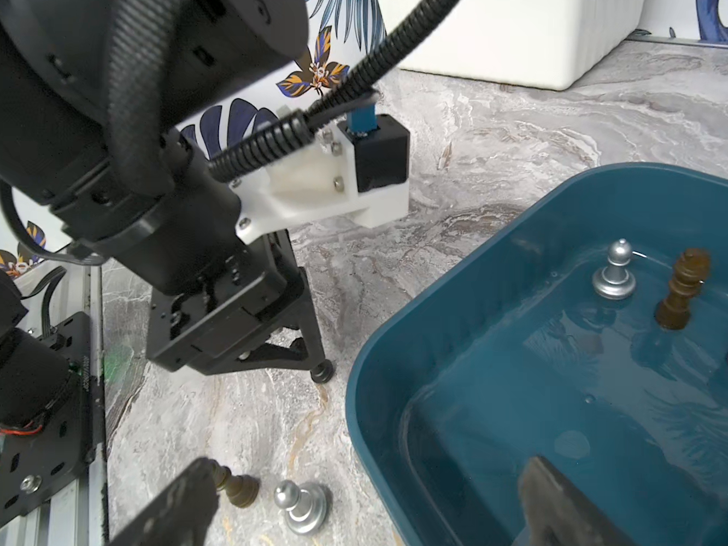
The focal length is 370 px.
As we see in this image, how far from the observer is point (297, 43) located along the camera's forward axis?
110 mm

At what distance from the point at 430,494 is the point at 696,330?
18.4 centimetres

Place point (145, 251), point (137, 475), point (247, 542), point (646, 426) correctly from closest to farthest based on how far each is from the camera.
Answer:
point (145, 251) < point (646, 426) < point (247, 542) < point (137, 475)

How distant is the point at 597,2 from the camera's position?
38.5cm

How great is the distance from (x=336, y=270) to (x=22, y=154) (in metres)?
0.251

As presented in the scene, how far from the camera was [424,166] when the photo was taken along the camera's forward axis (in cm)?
41.7

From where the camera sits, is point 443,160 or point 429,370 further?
point 443,160

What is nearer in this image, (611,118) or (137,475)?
(137,475)

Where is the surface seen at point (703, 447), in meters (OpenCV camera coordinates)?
(0.171, 0.082, 0.182)

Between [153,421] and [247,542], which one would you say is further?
[153,421]

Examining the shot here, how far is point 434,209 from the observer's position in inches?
14.32

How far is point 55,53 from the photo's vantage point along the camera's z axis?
9.4cm

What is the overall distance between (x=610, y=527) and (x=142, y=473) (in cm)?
30.4

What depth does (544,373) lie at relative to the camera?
22.8 centimetres

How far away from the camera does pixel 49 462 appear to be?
28.9cm

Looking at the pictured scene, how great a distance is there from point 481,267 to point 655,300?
0.119 meters

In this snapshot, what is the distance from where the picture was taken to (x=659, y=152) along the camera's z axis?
325 mm

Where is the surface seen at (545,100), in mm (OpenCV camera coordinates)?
(216, -192, 430)

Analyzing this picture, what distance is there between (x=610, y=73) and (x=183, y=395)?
0.559 meters

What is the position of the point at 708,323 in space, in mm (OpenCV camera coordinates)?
(209, 29, 217)

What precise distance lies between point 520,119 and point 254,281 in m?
0.392

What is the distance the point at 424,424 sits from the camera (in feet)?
0.755

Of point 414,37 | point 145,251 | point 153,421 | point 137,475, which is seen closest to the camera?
point 414,37
